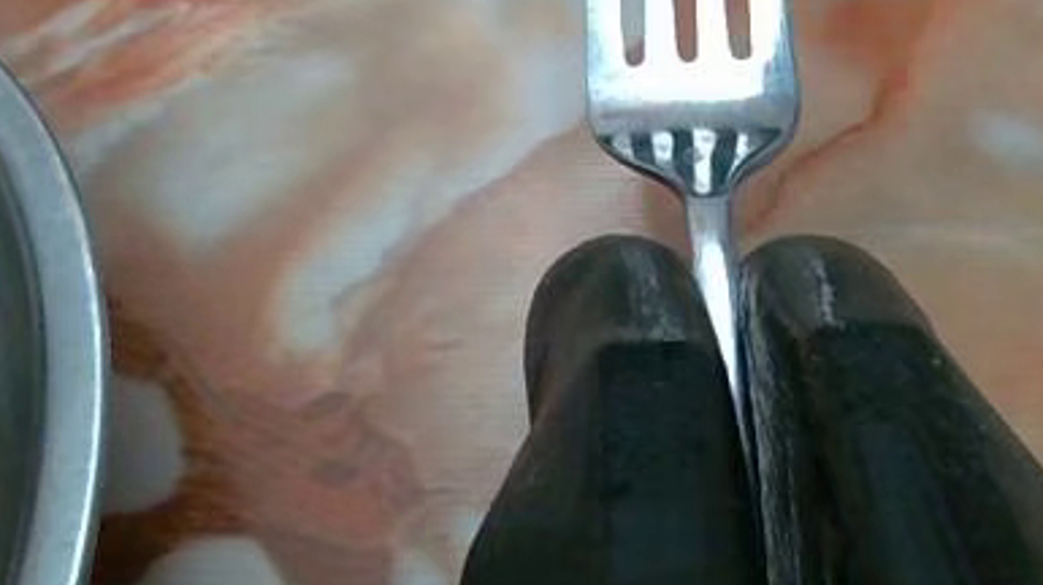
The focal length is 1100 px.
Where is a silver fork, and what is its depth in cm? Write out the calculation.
Position in the image: (697, 120)
Edges: (588, 106), (798, 90)
Apparent size = √((798 - 588)² + (106 - 90)²) = 211 px
Real size ≈ 2.5 cm
Distance from the camera = focal length · real size / apparent size = 1100 · 2.5 / 211 = 13.0 cm
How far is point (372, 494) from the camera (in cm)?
13.2
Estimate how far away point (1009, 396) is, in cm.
14.1
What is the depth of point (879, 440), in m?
0.065
